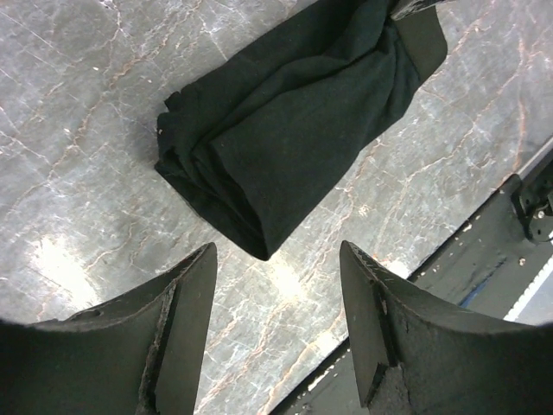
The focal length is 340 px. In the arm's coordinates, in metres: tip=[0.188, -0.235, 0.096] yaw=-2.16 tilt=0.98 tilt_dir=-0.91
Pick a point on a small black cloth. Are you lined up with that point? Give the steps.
Small black cloth: pixel (257, 138)
Spot straight below the gripper: (227, 240)
Offset right in the picture ≈ 0.015 m
Offset up in the picture ≈ 0.064 m
Picture right, in the arm's axes = (cos(yaw), sin(yaw)) = (cos(-2.16), sin(-2.16)) = (-0.556, -0.831)
Picture up, in the arm's axes = (-sin(yaw), cos(yaw)) = (0.831, -0.556)
Move = offset right · picture right + offset up · picture up = 0.015 · (-0.556, -0.831) + 0.064 · (0.831, -0.556) = (0.045, -0.048) m
New position = tip + move = (0.188, -0.235) + (0.045, -0.048) = (0.233, -0.283) m
Length of the move = √(0.045² + (-0.048)²) = 0.066 m
Lined up (within 0.02 m)? 0.066 ≥ 0.02, so no
